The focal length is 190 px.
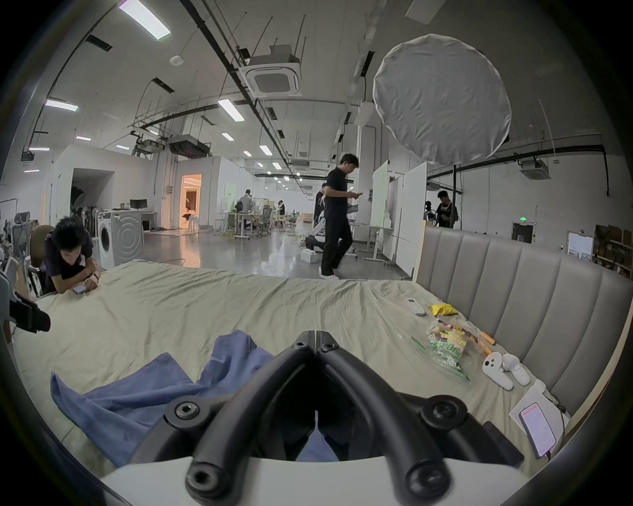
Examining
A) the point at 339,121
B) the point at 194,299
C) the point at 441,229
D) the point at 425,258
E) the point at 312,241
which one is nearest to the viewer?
the point at 194,299

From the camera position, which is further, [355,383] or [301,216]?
[301,216]

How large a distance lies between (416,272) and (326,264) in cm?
154.6

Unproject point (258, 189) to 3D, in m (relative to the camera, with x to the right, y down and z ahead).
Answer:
(-2.352, -2.610, 7.111)

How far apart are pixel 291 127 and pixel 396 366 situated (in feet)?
27.096

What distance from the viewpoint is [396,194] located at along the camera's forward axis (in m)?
3.517

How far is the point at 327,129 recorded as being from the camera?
6.381 meters

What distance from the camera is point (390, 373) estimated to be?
1.213 feet

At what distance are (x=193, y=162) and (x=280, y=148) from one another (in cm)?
363.4

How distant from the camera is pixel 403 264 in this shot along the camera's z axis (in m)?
2.999

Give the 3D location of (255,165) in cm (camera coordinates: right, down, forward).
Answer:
(-266.0, -380.5, 727.0)

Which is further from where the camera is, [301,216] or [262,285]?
[301,216]

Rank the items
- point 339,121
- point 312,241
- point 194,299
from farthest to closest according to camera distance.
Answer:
1. point 339,121
2. point 312,241
3. point 194,299

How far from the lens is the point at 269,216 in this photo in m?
6.339

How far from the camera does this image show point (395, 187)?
11.792ft

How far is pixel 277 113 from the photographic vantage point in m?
5.733

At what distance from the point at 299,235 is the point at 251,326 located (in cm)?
589.2

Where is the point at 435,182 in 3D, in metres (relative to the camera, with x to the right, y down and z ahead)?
(5.919, -3.531, 7.716)

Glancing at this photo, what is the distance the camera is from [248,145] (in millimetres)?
6699

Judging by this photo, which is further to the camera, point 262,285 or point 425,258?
point 425,258

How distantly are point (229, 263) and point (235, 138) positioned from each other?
6.275m

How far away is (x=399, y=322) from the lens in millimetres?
602

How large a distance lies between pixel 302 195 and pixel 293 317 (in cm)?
704.4
